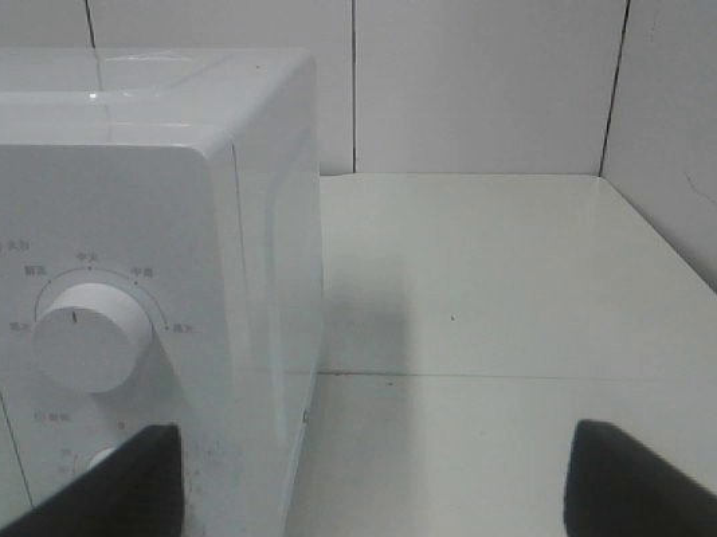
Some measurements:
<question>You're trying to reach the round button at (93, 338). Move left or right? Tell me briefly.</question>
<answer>Left, judging by the image.</answer>
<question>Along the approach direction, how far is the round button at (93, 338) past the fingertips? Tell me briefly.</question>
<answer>Approximately 11.5 centimeters.</answer>
